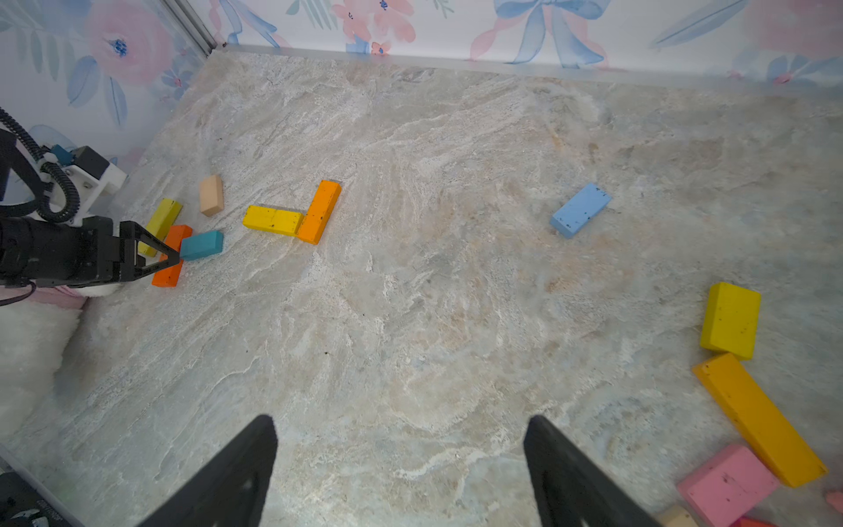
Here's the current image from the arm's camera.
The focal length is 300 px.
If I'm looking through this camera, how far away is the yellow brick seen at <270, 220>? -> 41.6 centimetres
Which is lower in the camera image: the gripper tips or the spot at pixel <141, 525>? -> the spot at pixel <141, 525>
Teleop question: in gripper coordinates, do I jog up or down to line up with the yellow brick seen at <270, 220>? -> down
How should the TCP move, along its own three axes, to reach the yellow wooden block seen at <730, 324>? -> right 30.2 centimetres / down 8.2 centimetres / forward 16.1 centimetres
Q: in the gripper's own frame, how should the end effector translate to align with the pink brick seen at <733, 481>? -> right 26.5 centimetres / down 16.4 centimetres
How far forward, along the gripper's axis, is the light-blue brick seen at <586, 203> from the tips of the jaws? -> 27.1 centimetres
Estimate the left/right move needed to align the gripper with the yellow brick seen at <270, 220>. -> left 18.9 centimetres
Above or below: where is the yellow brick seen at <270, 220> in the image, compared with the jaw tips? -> above
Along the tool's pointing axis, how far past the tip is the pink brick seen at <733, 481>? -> 7.9 centimetres
